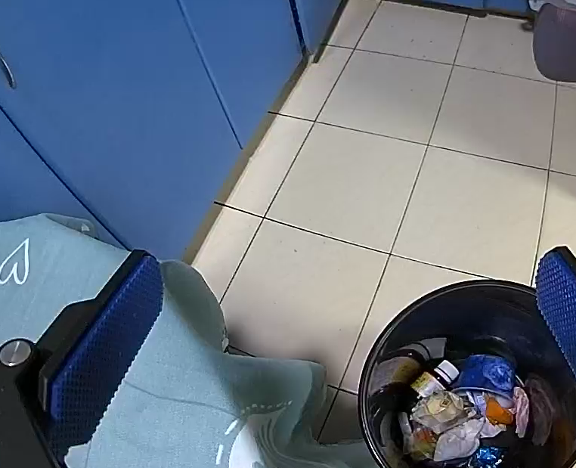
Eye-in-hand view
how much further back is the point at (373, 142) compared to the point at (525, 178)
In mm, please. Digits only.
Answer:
148
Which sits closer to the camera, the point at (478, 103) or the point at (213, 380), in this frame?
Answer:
point at (213, 380)
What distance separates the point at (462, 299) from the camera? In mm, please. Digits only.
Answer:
458
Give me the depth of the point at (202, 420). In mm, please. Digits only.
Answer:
277
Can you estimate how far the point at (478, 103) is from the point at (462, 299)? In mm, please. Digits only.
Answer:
817
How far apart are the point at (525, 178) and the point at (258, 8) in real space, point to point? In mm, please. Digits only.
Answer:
737
